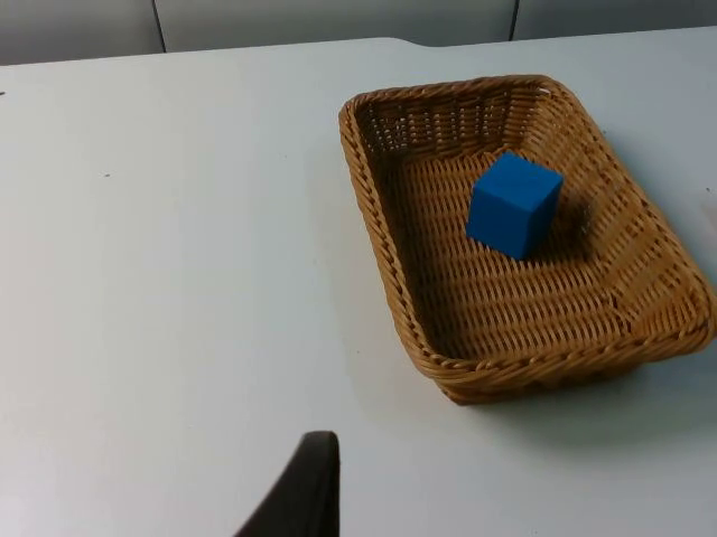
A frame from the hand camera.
- i need the depth for the blue cube @ (514, 204)
I need it in metres. Number only.
= 0.489
- What is the direct line distance between the point at (676, 396) and the point at (306, 83), in metres? Number only.
= 0.462
- Estimate the camera's range to the point at (411, 468). I need it in metres. Number only.
= 0.426
- For the log: distance between the blue cube @ (514, 204) and the basket @ (370, 224), in metres? Number only.
= 0.104
- Please give distance of the point at (464, 490) from the point at (622, 406). I need it in metres. Number only.
= 0.123
- what is distance of the basket @ (370, 224) to the camera
I need it in metres. Number only.
= 0.479
- So how far away from us is the point at (352, 450) in this picture, in metres? Number only.
= 0.434
